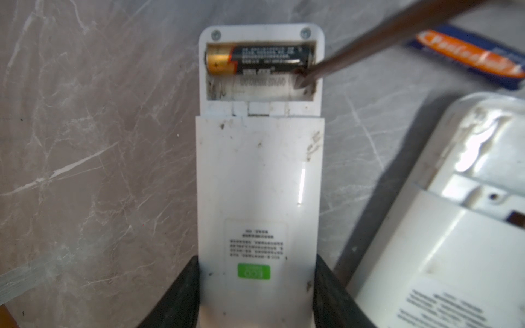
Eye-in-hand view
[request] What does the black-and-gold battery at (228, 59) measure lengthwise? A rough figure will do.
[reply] 4 cm
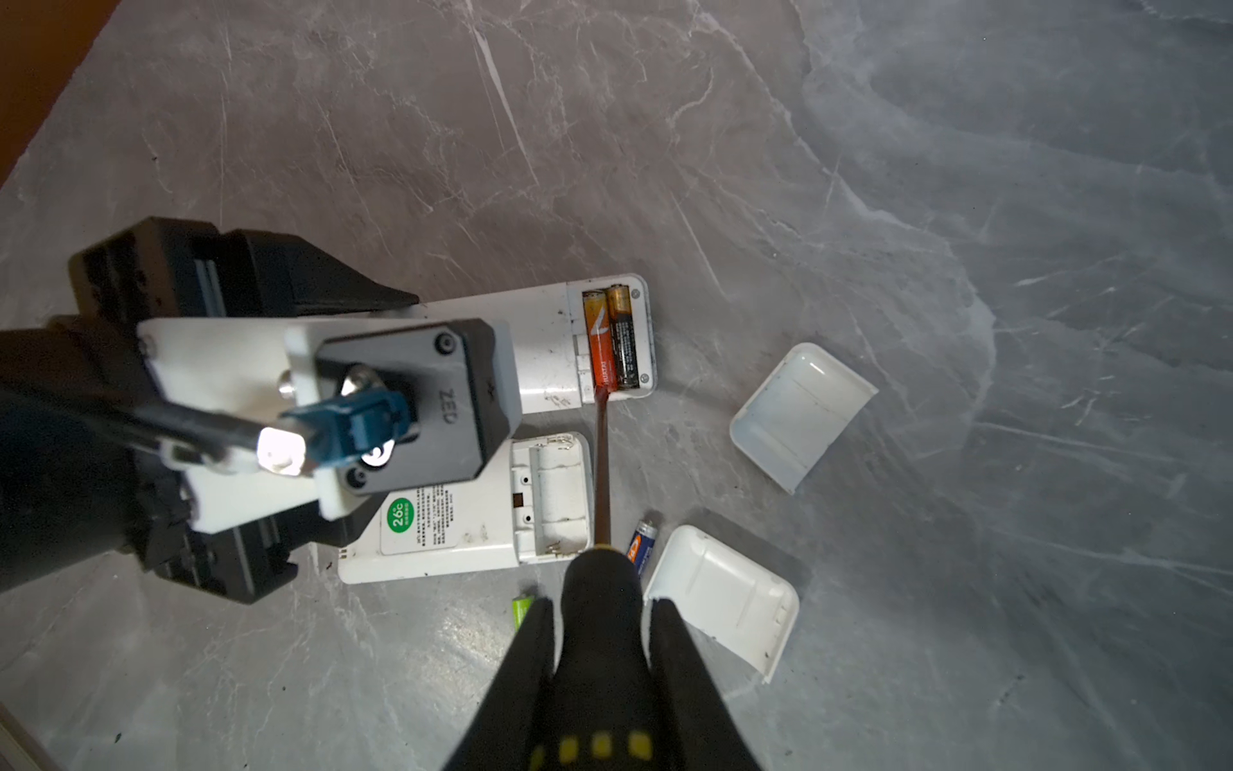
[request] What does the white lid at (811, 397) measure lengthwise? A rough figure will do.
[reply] 6 cm
